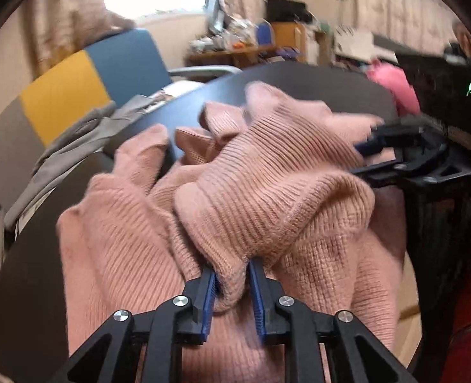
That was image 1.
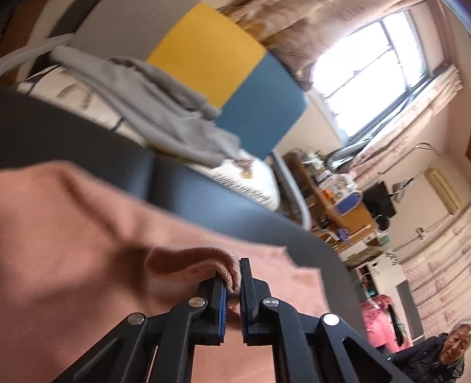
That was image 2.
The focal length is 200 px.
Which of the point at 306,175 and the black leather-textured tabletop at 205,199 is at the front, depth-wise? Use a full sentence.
From the camera's viewpoint, the closer of the point at 306,175 and the black leather-textured tabletop at 205,199 is the black leather-textured tabletop at 205,199.
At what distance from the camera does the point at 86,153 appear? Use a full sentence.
The point at 86,153 sits 21 centimetres from the camera.
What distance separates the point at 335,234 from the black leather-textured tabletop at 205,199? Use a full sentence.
The estimated distance from the black leather-textured tabletop at 205,199 to the point at 335,234 is 139 centimetres.
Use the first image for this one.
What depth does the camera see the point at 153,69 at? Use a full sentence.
The camera sees the point at 153,69 at a depth of 87 centimetres.
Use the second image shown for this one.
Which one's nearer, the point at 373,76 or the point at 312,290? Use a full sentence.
Measured from the camera, the closer of the point at 373,76 and the point at 312,290 is the point at 312,290.
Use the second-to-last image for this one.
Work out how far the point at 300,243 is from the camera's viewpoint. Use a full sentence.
The camera sees the point at 300,243 at a depth of 11 centimetres.
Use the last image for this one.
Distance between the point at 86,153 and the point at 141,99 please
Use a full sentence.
The direct distance between the point at 86,153 and the point at 141,99 works out to 37 centimetres.
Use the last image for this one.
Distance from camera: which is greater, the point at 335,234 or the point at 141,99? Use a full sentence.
As for the point at 335,234 and the point at 141,99, the farther away is the point at 335,234.
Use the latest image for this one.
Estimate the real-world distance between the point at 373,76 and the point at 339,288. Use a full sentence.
As the crow flies, the point at 373,76 to the point at 339,288 is 159 centimetres.
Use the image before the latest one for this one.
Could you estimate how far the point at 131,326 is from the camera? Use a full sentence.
In camera coordinates, the point at 131,326 has a depth of 6 centimetres.
